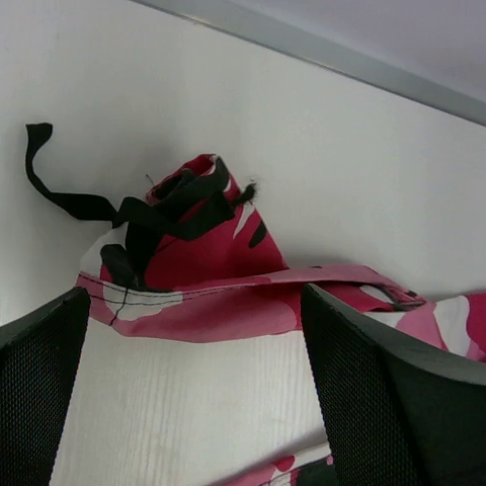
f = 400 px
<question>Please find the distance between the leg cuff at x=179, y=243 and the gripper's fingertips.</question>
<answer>About 6.2 cm</answer>
